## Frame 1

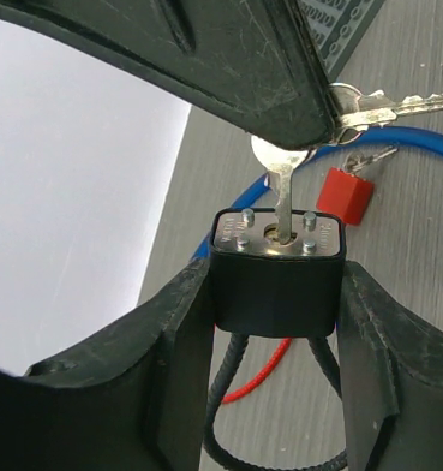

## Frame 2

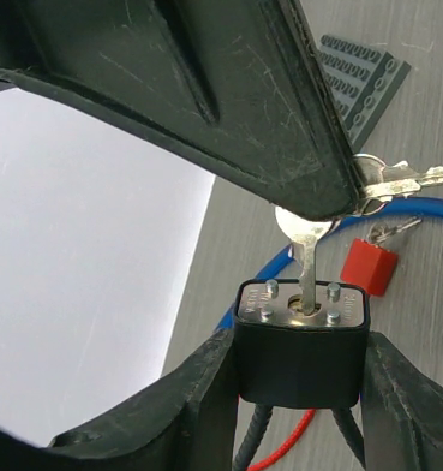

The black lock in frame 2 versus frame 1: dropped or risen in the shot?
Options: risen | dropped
dropped
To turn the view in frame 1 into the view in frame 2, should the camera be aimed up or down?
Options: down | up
up
